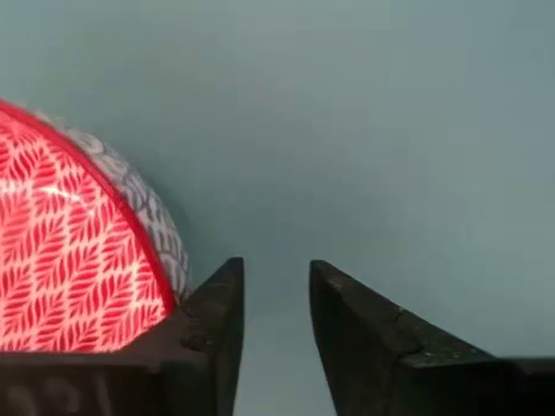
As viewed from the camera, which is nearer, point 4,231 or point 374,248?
point 4,231

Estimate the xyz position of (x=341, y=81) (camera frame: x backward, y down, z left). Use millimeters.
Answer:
(-146, -47, -23)

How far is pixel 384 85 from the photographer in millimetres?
146

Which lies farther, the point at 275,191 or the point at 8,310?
the point at 275,191

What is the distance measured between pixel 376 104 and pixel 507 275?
0.082 metres

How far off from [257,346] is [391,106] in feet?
0.363

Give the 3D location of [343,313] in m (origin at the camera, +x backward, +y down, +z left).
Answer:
(-0.077, 0.021, -0.013)

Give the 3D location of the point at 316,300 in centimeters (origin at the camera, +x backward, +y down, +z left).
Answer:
(-9.5, 2.2, -0.9)

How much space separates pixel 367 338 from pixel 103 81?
0.140 m

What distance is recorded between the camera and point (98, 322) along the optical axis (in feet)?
0.373

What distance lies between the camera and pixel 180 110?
0.151 meters

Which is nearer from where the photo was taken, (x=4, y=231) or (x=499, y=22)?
(x=4, y=231)

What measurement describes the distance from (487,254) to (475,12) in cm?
8.7

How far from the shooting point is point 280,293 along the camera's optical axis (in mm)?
162

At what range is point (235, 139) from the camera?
15.2 centimetres

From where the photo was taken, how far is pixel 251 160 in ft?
0.502

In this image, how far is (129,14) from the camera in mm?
146

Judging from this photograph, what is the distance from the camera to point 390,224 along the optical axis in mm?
154

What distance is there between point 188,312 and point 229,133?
0.094 metres

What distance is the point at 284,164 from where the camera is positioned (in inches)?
6.01

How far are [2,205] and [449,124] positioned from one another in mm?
151
